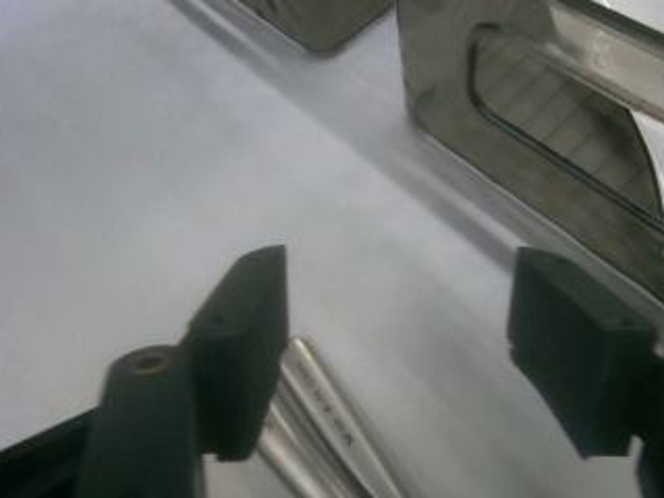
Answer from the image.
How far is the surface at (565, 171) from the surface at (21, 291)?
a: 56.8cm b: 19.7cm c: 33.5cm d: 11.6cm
b
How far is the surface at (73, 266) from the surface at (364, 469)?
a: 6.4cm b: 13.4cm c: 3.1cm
b
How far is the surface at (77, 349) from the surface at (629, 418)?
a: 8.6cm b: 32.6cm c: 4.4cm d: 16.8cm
d
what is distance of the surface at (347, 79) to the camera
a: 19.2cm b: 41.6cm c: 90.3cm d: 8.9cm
a
